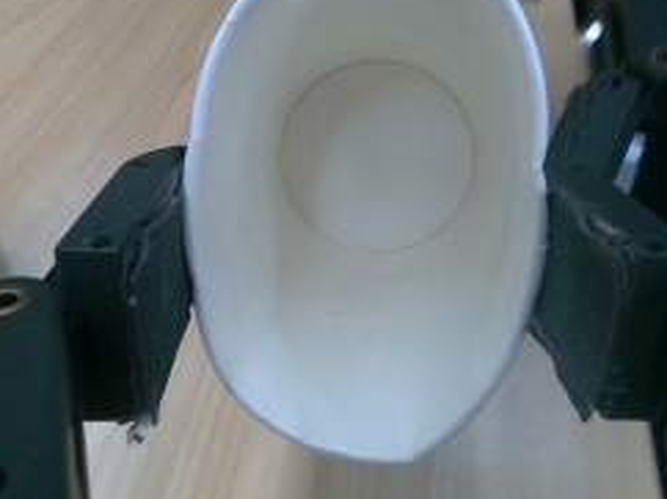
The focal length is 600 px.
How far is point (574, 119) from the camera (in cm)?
13.9
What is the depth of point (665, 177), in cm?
39.0
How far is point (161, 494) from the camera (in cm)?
19.3
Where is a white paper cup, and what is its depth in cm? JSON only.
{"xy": [365, 186], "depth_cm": 12.3}
